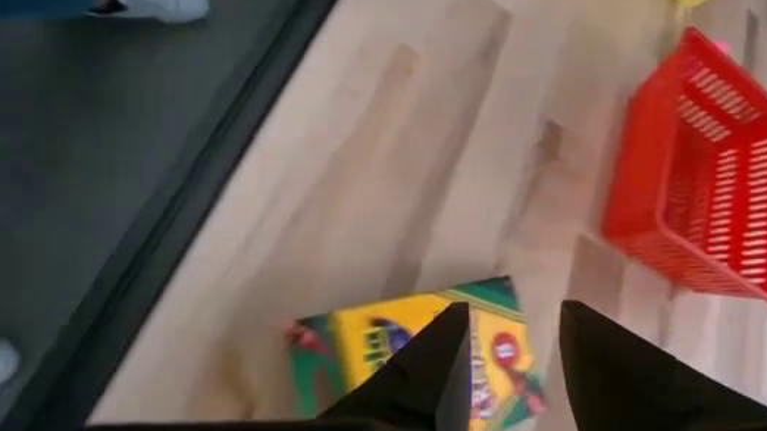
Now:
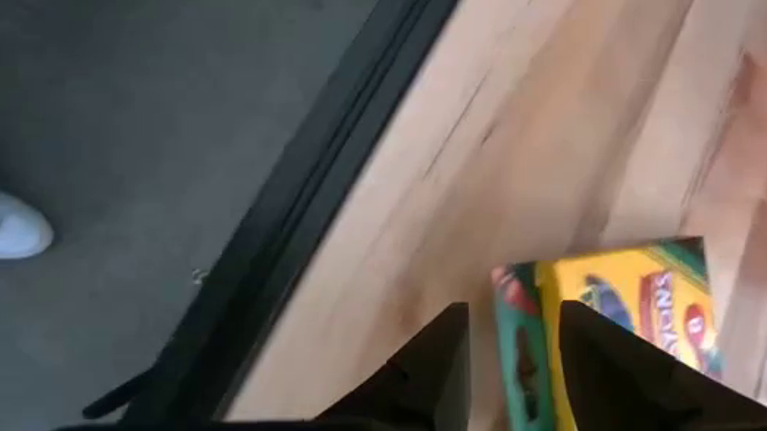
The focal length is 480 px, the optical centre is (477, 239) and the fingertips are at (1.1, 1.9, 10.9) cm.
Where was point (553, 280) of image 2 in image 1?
[337, 326]
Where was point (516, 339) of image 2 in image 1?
[316, 380]
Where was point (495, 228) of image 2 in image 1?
[306, 292]
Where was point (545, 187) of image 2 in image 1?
[353, 253]
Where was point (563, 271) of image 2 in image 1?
[345, 317]
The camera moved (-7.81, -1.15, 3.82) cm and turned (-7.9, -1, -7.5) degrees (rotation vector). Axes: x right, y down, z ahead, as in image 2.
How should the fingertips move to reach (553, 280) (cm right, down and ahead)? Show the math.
Match in image 1: (337, 326)
Lens distortion: small
Without the rotation = (337, 326) rotated by (7.9, 1, 7.5) degrees = (342, 241)
Shift in x = 342 - 553 = -211 px
Pixels from centre = 342 - 477 = -135 px
Depth = (focal length × move right - pixels from centre × move ahead) / shift = (480 × (-7.81) - (-135) × 3.82) / (-211) = (-3748.8 - (-515.7)) / (-211) = -3233.1 / (-211) = 15.3 cm
Right of the camera = (x - centre x) × depth / focal length = (553 - 477) × 15.3 / 480 = 2.4 cm
Down from the camera = (y - centre y) × depth / focal length = (280 - 239) × 15.3 / 480 = 1.3 cm
From the fingertips = (right, down, depth) - fingertips = (2.4, 1.3, 15.3) - (1.1, 1.9, 10.9) = (1.3, -0.6, 4.4) cm
Between the fingers? no
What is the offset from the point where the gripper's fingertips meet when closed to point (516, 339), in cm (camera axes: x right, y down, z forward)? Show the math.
Match in image 1: (316, 380)
Lens distortion: small
Without the rotation = (316, 380) rotated by (7.9, 1, 7.5) degrees = (317, 289)
Shift in x = 317 - 516 = -199 px
Pixels from centre = 317 - 477 = -160 px
Depth = (focal length × move right - pixels from centre × move ahead) / shift = (480 × (-7.81) - (-160) × 3.82) / (-199) = (-3748.8 - (-611.2)) / (-199) = -3137.6 / (-199) = 15.8 cm
Right of the camera = (x - centre x) × depth / focal length = (516 - 477) × 15.8 / 480 = 1.3 cm
Down from the camera = (y - centre y) × depth / focal length = (339 - 239) × 15.8 / 480 = 3.3 cm
From the fingertips = (right, down, depth) - fingertips = (1.3, 3.3, 15.8) - (1.1, 1.9, 10.9) = (0.2, 1.4, 4.9) cm
Between the fingers? no
